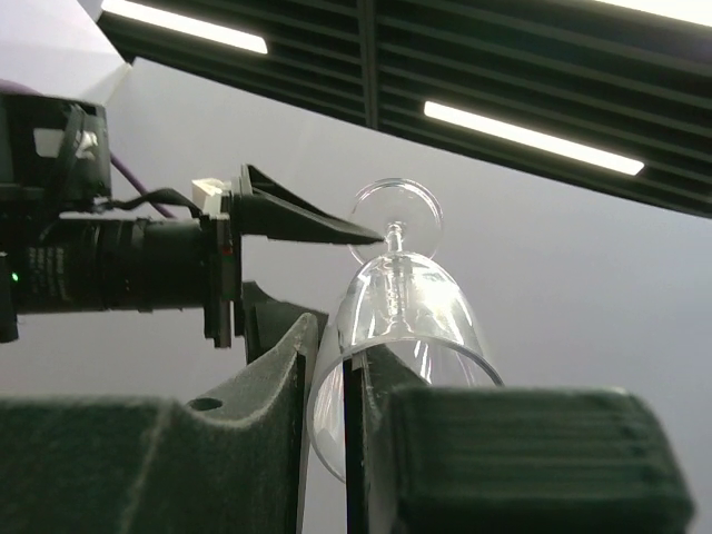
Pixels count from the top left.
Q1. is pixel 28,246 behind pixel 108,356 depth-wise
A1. No.

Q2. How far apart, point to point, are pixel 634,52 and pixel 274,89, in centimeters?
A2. Approximately 199.7cm.

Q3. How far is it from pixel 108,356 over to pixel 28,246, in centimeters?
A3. Approximately 54.4cm.

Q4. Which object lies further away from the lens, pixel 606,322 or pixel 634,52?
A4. Pixel 634,52.

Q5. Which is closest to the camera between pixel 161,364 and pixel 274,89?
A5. Pixel 161,364.

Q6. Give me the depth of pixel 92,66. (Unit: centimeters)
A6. Approximately 78.2cm.

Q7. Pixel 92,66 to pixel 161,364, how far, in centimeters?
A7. Approximately 55.2cm.

